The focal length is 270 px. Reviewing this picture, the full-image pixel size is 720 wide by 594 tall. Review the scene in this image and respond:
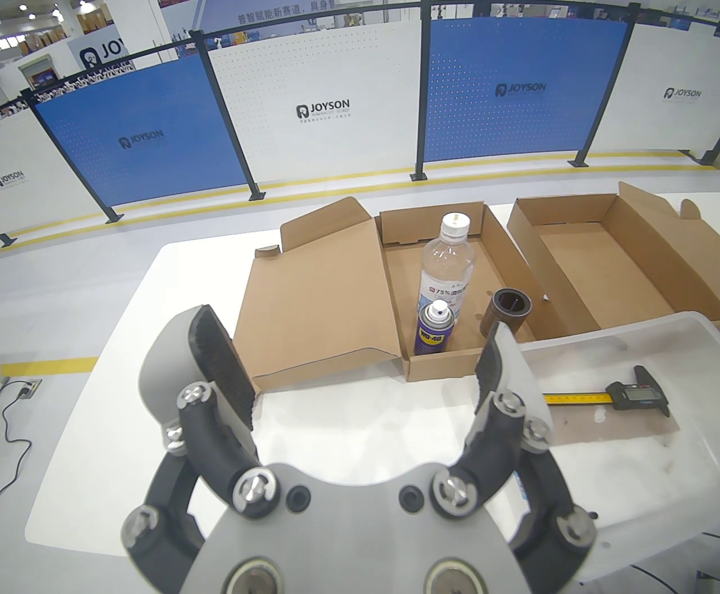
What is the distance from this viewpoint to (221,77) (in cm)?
180.9

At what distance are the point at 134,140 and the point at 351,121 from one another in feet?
5.854

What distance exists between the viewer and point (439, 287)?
34.2 cm

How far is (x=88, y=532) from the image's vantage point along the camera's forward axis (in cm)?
29.1

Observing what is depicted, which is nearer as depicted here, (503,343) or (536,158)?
(503,343)

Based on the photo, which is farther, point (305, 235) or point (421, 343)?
point (305, 235)

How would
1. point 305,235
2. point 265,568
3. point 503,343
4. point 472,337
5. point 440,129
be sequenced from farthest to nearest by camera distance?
1. point 440,129
2. point 305,235
3. point 472,337
4. point 503,343
5. point 265,568

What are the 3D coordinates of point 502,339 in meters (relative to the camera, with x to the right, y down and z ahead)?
(0.058, 0.012, 0.105)

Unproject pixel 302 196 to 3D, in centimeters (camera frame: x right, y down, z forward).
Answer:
(-45.4, -97.8, 233.7)

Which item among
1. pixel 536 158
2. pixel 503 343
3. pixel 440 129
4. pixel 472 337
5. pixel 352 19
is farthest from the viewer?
pixel 536 158

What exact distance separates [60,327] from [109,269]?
55.4 centimetres

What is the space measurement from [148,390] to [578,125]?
3.236 m

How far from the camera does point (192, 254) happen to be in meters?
0.617

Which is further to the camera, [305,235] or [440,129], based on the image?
[440,129]

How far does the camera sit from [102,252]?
2.139m

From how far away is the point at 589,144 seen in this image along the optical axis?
221.5cm

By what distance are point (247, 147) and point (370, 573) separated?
2709mm

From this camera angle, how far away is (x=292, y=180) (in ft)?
7.996

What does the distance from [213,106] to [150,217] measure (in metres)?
1.163

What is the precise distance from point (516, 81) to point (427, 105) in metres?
0.668

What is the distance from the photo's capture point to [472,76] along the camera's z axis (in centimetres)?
186.7

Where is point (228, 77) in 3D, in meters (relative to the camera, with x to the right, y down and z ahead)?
(-0.898, -1.639, 1.815)

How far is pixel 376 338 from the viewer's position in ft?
1.160
